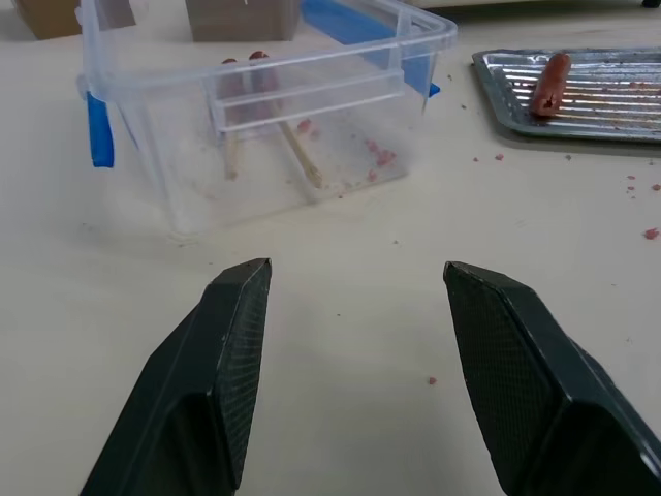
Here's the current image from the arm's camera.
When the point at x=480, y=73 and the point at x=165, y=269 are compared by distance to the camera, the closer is the point at x=165, y=269.
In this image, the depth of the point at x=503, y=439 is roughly 7.0 centimetres.
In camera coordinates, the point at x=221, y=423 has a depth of 6.1 centimetres.
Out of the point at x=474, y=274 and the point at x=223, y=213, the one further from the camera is the point at x=223, y=213.
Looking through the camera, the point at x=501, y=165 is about 20.3 centimetres away.
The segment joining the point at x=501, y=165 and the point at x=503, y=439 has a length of 16.3 centimetres.
